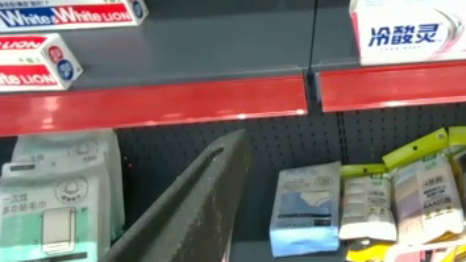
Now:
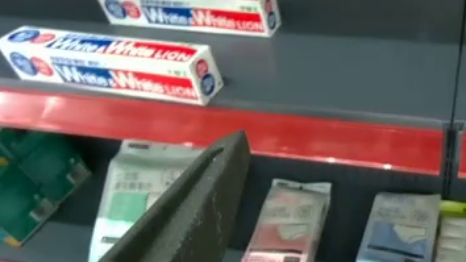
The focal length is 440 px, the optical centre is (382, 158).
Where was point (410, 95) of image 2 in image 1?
[273, 52]
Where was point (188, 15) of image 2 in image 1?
[50, 13]
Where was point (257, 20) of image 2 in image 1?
[122, 10]
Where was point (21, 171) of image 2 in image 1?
out of view
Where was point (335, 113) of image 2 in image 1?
[207, 76]
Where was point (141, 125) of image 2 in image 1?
[18, 119]
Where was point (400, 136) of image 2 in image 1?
[268, 85]
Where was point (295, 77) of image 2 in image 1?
[167, 53]
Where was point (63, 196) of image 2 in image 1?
out of view
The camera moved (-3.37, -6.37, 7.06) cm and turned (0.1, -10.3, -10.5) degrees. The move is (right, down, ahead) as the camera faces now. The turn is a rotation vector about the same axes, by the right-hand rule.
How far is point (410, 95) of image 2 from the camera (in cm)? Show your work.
Match in image 1: (273, 52)
Lens distortion: small
Corrected for the turn = (273, 52) rotated by (-0.1, 10.3, 10.5) degrees = (374, 45)
Shift in y = 45 - 95 = -50 px
Pixels from centre = 45 - 158 = -113 px
Depth = (focal length * move down - pixels from centre * move ahead) / shift = (440 * (-6.37) - (-113) * 7.06) / (-50) = (-2802.8 - (-797.78)) / (-50) = -2005.02 / (-50) = 40.1 cm
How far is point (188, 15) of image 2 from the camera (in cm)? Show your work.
Match in image 1: (50, 13)
Lens distortion: small
Corrected for the turn = (50, 13) rotated by (-0.1, 10.3, 10.5) degrees = (187, -17)
Shift in y = -17 - 15 = -32 px
Pixels from centre = -17 - 158 = -175 px
Depth = (focal length * move down - pixels from centre * move ahead) / shift = (440 * (-6.37) - (-175) * 7.06) / (-32) = (-2802.8 - (-1235.5)) / (-32) = -1567.3 / (-32) = 49.0 cm
